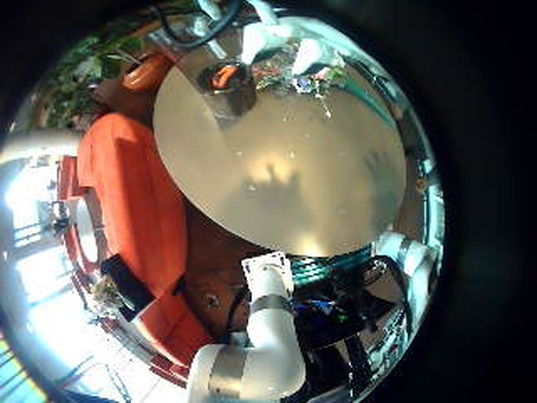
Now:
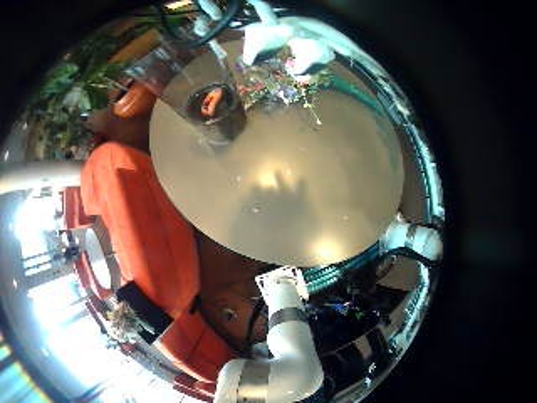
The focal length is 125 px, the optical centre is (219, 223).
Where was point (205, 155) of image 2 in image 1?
[209, 127]
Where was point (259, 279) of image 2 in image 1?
[245, 264]
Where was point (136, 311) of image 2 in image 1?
[118, 286]
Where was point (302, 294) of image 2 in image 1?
[288, 285]
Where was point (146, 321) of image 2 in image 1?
[127, 296]
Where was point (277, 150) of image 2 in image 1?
[283, 133]
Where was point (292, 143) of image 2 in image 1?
[299, 129]
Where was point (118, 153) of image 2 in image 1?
[120, 125]
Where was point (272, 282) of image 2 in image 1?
[259, 268]
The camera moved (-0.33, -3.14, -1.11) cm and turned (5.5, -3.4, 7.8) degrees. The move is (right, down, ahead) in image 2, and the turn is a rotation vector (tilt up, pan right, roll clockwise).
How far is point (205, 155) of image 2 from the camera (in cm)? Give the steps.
Match in image 1: (209, 127)
Lens distortion: too large to triangulate
Depth: about 29.2 cm
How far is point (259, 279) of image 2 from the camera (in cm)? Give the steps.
Match in image 1: (245, 264)
Lens distortion: small
With the camera's turn undone = (245, 264) rotated by (-5.5, 3.4, -7.8) degrees = (260, 274)
Shift in y = 274 - 279 = -5 px, too small to triangulate
Depth: about 34.7 cm
